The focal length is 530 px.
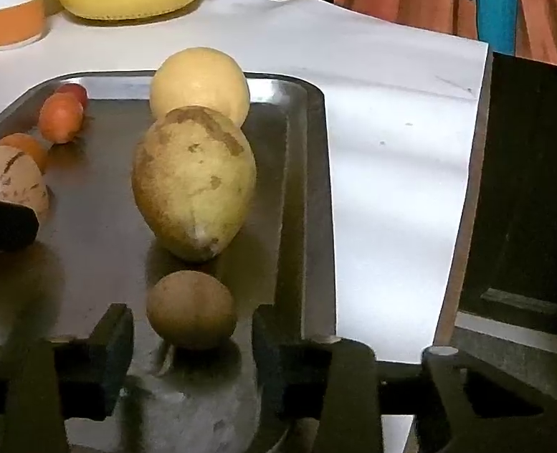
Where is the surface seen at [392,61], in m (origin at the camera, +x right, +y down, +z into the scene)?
(0.103, -0.141, 0.447)

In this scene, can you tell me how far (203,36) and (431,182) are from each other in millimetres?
302

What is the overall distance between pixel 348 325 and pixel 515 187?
80.7cm

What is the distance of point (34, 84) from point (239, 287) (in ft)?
0.960

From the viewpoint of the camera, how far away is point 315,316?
17.5 centimetres

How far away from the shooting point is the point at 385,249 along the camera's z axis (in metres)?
0.235

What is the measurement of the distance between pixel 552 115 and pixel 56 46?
74.9 centimetres

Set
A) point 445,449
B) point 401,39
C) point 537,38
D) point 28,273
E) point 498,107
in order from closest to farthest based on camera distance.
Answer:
1. point 445,449
2. point 28,273
3. point 401,39
4. point 537,38
5. point 498,107

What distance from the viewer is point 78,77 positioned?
1.186ft

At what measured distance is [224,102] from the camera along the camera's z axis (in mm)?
274

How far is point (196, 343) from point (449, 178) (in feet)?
0.581

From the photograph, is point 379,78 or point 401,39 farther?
point 401,39

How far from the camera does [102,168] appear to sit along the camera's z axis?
28.0 cm

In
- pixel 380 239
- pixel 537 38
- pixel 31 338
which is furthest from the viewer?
pixel 537 38

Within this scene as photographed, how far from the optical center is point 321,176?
0.248 metres

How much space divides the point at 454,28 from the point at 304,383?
2.655ft

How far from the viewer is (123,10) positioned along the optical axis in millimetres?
503

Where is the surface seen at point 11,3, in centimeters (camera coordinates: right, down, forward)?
(-25.3, -21.6, 44.0)

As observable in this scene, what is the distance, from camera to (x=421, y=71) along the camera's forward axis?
43.0 centimetres

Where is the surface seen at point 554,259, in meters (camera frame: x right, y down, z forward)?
(0.537, 0.071, 0.939)

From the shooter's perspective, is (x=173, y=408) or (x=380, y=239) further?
(x=380, y=239)

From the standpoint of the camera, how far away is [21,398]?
0.069m

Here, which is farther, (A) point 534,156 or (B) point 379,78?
(A) point 534,156
